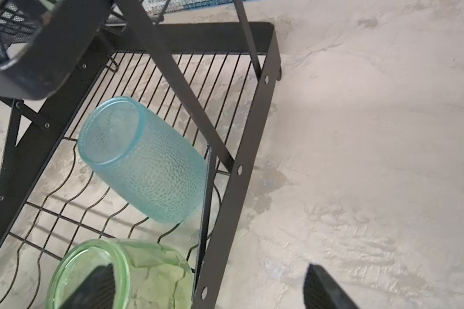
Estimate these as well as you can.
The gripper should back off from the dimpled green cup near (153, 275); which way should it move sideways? right
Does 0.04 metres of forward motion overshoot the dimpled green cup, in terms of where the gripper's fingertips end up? no
